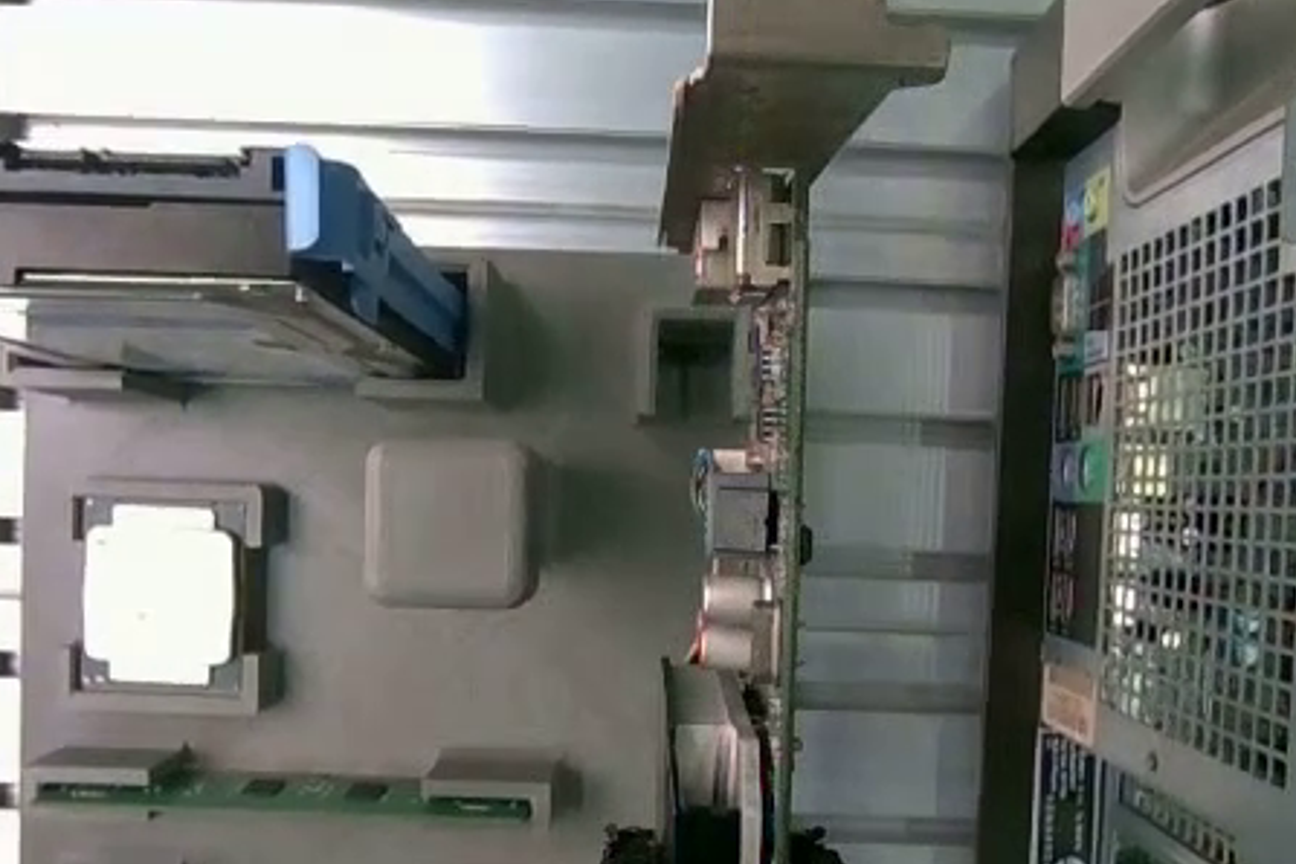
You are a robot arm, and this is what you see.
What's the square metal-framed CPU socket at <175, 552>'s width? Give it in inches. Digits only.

1.9

